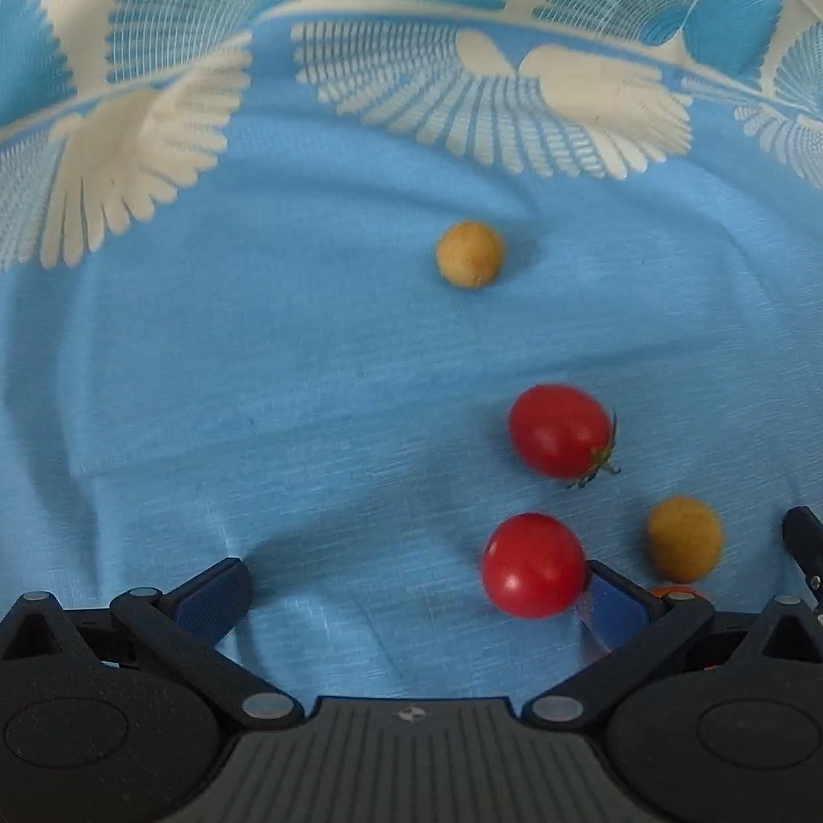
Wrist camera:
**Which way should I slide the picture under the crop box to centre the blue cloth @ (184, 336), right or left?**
right

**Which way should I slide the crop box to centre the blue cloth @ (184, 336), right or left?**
left

